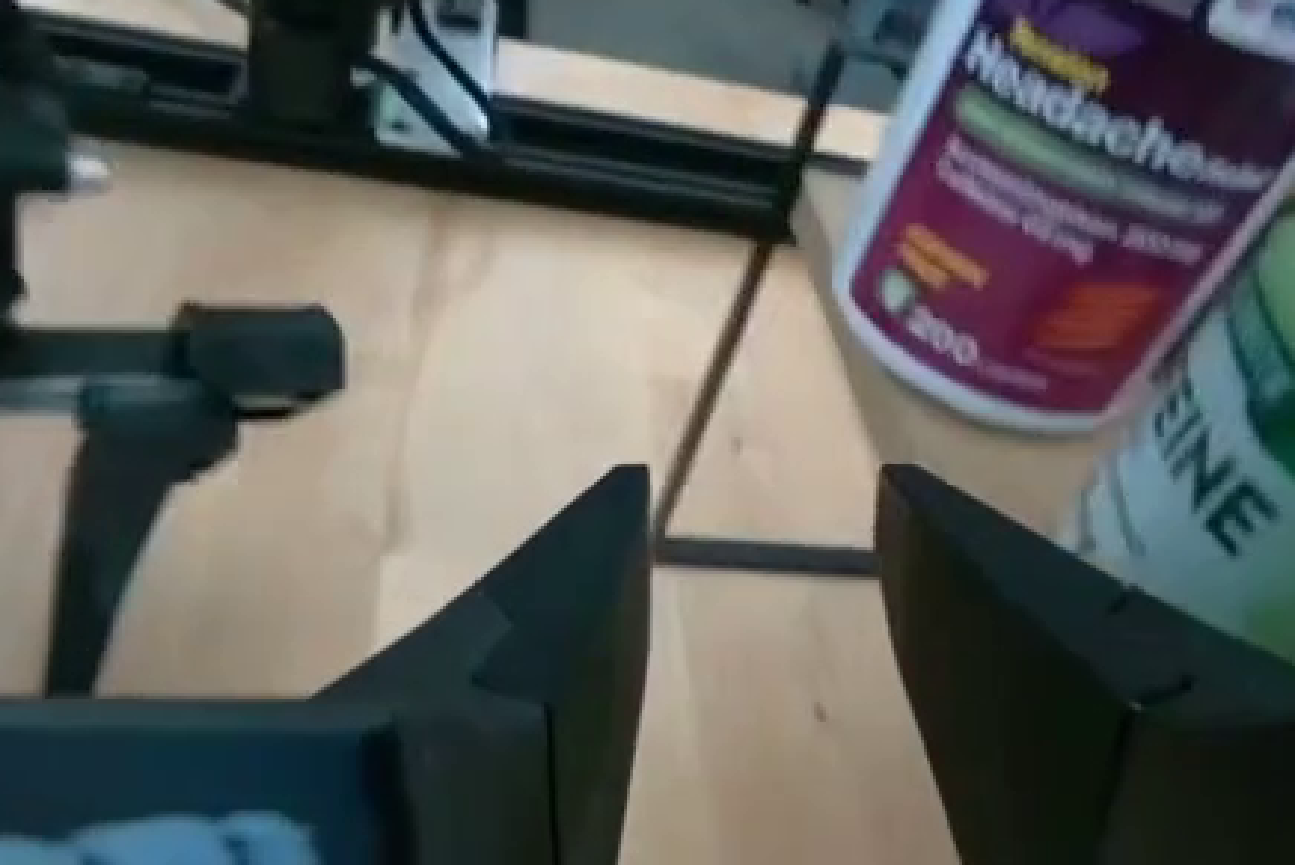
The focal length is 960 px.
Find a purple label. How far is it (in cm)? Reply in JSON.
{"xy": [1162, 52], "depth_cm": 13.2}
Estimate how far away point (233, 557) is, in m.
0.278
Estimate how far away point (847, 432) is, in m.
0.394
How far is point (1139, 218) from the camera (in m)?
0.146
